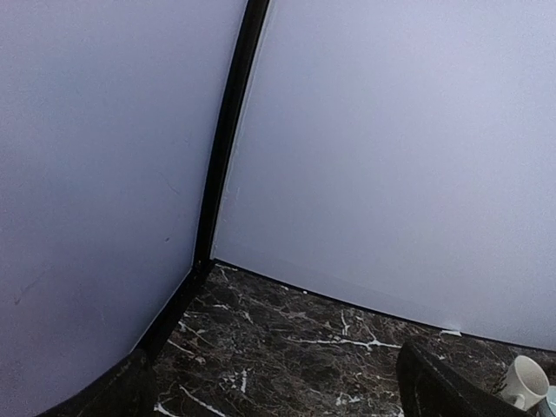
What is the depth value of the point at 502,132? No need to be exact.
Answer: Roughly 43 centimeters
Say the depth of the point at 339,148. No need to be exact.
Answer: Roughly 52 centimeters
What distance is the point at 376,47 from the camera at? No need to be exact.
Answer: Roughly 43 centimeters
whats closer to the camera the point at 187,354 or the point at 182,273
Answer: The point at 187,354
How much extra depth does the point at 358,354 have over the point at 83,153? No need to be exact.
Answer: Roughly 27 centimeters
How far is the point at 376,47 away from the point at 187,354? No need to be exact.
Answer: Roughly 58 centimeters
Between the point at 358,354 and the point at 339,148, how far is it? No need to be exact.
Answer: Roughly 37 centimeters
